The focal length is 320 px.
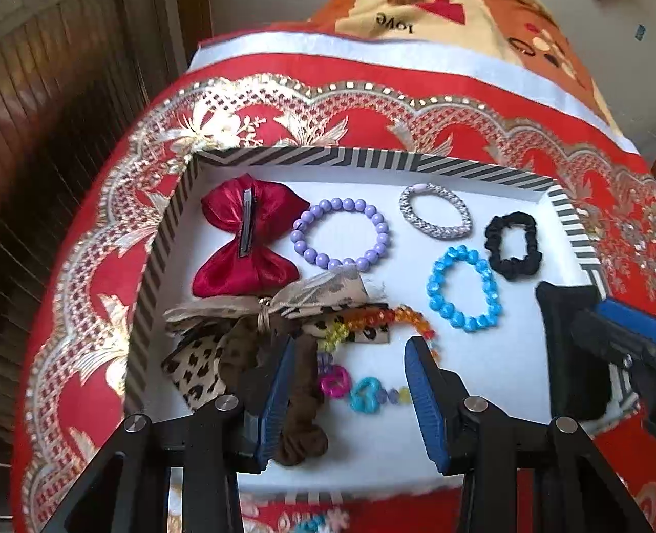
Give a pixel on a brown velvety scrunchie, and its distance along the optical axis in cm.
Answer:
(302, 396), 14.9 cm

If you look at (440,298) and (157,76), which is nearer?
(440,298)

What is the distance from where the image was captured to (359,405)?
16.2 centimetres

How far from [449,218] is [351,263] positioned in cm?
9.8

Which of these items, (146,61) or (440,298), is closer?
(440,298)

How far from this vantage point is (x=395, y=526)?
130 millimetres

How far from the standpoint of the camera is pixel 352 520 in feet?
0.433

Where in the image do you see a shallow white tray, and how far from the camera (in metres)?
(563,214), 0.229 metres

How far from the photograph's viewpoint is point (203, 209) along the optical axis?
229 millimetres

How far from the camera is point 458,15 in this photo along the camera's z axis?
0.316 meters

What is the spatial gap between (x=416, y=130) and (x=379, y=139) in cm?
4.0

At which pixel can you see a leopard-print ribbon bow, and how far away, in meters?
(312, 294), 0.173 meters

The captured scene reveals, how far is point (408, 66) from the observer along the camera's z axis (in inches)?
11.93

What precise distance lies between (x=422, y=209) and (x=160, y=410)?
23.7 cm

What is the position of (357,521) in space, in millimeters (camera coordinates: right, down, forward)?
(13, 141, 132)

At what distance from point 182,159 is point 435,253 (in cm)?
24.4

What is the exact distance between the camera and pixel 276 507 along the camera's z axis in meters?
0.135

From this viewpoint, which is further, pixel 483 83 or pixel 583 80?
pixel 583 80

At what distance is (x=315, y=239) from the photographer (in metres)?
0.225

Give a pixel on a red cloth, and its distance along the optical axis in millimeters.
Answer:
[353, 114], 283 millimeters

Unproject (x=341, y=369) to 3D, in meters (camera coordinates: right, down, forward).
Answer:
(0.007, 0.059, 0.174)
